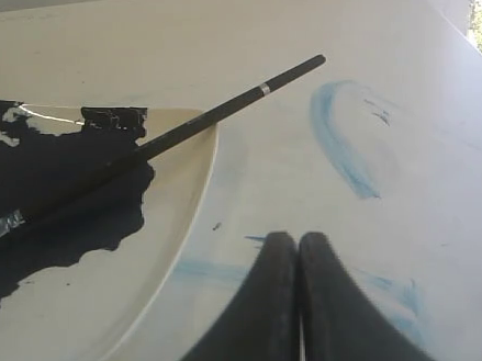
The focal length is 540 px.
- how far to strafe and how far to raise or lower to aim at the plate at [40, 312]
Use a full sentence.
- The gripper is lined up with the plate at [40, 312] once it moves 13.6cm to the left and 12.6cm down.
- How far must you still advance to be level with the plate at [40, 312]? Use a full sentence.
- The approach-axis offset between the TCP and the plate at [40, 312] is 14.8cm.
